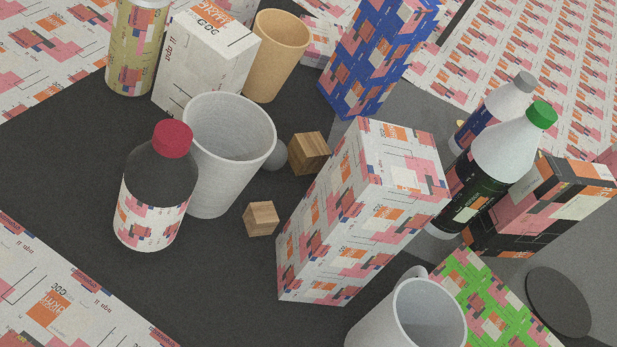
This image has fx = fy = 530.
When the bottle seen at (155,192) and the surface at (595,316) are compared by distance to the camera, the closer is the bottle seen at (155,192).
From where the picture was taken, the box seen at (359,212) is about 41.9 cm away.
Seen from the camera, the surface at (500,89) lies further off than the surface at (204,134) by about 17.6 cm.
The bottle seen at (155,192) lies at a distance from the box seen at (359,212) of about 16.5 cm.
